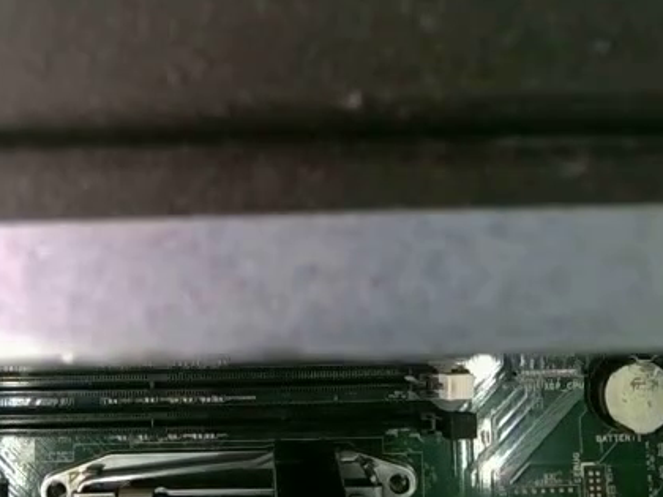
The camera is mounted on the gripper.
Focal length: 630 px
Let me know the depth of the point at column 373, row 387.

approximately 176 mm

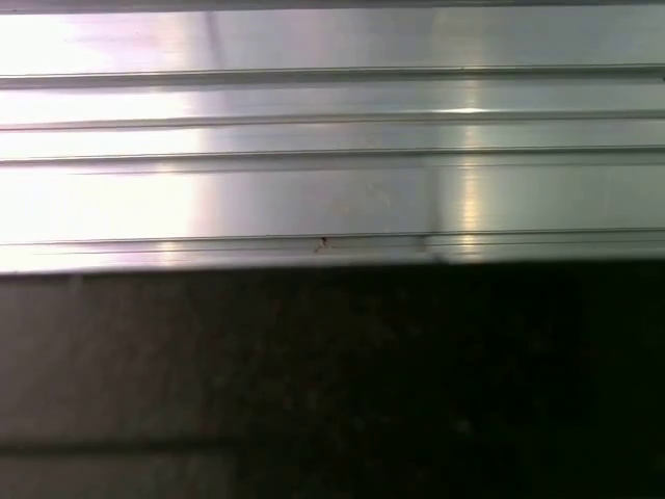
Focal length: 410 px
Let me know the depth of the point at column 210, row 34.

approximately 191 mm

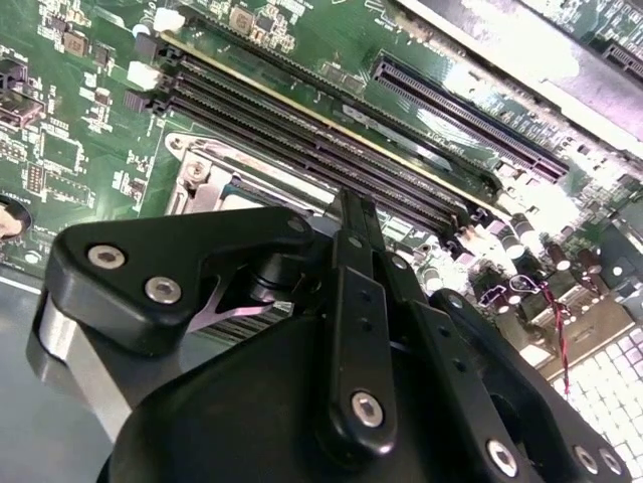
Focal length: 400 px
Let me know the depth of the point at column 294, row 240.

approximately 106 mm

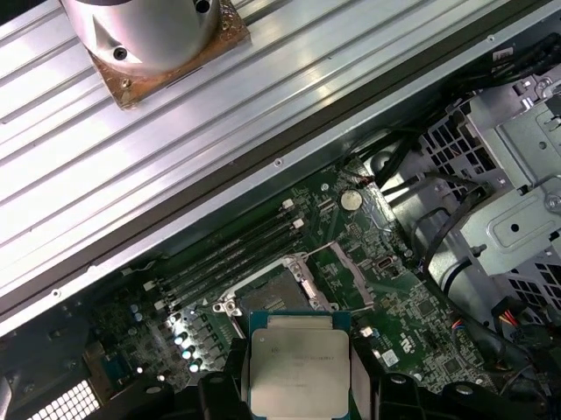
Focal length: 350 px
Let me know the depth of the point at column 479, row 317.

approximately 336 mm

